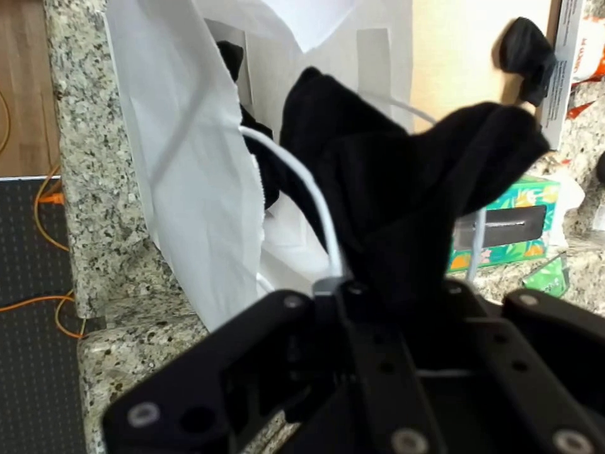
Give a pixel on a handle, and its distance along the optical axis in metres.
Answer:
[317, 195], 0.144 metres

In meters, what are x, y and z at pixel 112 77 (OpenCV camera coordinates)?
(-0.196, -0.154, 0.474)

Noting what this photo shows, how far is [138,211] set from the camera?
0.52 meters

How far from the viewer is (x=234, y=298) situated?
0.27 metres

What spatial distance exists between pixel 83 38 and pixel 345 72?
11.47 inches

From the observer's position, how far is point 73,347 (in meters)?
1.36

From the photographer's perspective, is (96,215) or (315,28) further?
(96,215)

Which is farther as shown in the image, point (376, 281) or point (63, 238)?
point (63, 238)

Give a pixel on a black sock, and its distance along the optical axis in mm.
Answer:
(376, 164), 136 mm

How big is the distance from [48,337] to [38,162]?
50.3cm

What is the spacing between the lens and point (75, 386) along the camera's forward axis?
54.82 inches

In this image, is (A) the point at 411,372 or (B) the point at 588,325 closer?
(A) the point at 411,372

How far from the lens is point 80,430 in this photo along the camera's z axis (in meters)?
1.44

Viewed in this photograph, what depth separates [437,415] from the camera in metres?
0.09

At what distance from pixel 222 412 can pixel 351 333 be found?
32mm

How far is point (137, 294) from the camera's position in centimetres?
55.1

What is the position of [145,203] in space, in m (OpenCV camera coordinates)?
(-0.176, -0.027, 0.516)

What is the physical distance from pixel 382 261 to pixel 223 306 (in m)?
0.18

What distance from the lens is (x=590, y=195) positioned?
34.68 inches
